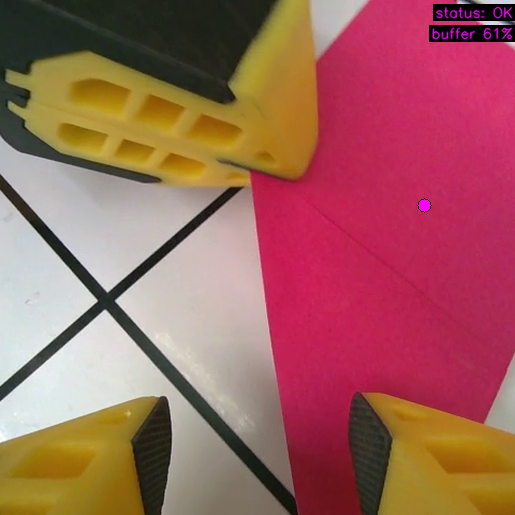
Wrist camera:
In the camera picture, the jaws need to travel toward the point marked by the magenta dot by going up.
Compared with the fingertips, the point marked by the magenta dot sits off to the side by 0.05 metres right.
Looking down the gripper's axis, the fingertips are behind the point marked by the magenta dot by 0.06 metres.
